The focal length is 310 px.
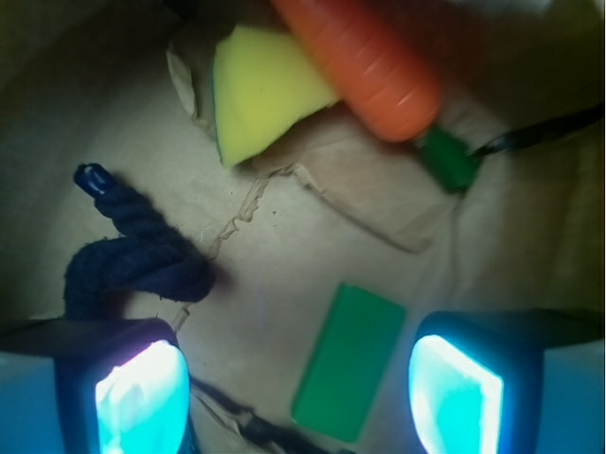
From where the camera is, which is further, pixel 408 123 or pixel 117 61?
pixel 117 61

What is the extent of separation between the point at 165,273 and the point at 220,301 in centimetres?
4.6

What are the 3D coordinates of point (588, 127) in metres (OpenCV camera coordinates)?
(0.089, -0.031, 0.083)

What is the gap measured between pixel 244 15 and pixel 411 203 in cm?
10.7

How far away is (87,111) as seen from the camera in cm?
13.7

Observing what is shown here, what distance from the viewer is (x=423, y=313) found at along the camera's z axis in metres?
0.142

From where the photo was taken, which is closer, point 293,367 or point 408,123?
point 408,123

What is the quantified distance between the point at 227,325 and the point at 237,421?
4.1 cm

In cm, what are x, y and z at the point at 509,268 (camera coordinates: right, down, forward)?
(8.8, 1.5, 12.0)

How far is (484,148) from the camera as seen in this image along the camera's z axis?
12.6cm

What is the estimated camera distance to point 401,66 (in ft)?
0.338

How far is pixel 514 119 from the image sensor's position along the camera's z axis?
0.114 metres

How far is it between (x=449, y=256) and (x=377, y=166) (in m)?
0.053

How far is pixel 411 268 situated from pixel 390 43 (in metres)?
0.094

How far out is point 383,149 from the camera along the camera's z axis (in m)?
0.145

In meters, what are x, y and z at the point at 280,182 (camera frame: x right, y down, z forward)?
(-0.003, -0.023, 0.147)

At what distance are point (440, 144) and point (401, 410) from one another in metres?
0.116

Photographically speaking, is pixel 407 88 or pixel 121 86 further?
pixel 121 86

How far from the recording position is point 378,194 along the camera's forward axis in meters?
0.141

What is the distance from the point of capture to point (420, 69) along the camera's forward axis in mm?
105

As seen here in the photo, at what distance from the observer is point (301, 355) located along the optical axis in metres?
0.141
